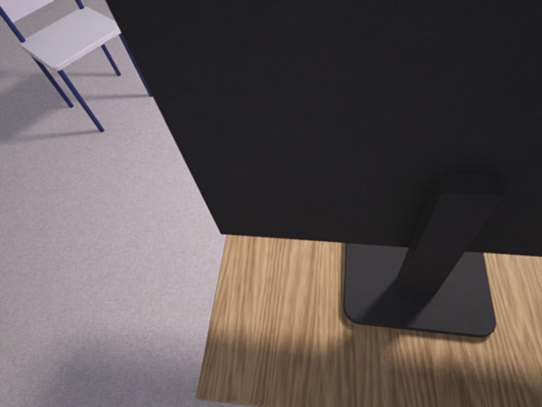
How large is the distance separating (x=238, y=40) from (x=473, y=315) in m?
0.509

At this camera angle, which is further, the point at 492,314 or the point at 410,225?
the point at 492,314

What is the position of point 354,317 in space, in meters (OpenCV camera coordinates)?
(0.129, 0.176, 0.561)

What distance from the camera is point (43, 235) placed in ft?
5.953

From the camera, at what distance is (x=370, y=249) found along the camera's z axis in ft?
2.037

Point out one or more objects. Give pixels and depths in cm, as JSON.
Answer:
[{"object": "monitor", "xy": [361, 136], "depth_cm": 34.2}]

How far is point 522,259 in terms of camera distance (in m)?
0.588

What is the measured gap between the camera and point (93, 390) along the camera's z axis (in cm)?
137.5

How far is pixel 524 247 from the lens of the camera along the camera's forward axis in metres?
0.462

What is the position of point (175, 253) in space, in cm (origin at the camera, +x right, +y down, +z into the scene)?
(-43.7, 22.7, 166.2)

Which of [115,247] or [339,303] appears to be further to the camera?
[115,247]

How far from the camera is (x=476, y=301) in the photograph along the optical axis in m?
0.552

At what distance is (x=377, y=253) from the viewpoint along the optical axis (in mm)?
615

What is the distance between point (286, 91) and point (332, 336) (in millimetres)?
397

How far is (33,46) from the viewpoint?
1950mm

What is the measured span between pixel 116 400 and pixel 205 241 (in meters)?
0.696

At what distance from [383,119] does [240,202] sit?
8.50 inches

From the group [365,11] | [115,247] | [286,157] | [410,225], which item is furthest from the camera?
[115,247]
